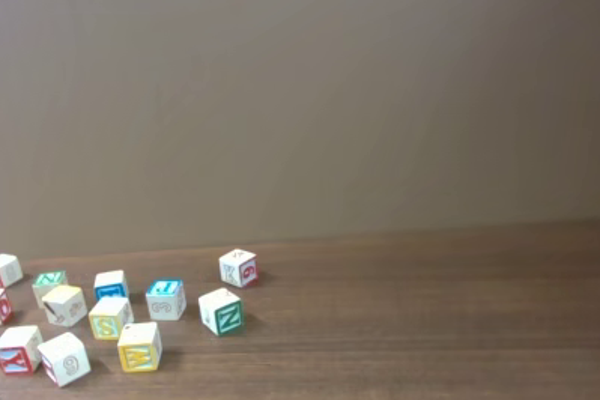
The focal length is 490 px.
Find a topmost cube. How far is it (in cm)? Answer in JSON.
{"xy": [238, 262], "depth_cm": 52.6}
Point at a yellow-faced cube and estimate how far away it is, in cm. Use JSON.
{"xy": [142, 346], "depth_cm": 40.8}
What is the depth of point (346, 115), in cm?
56.6
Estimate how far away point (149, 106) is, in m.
0.58
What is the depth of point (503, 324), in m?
0.43
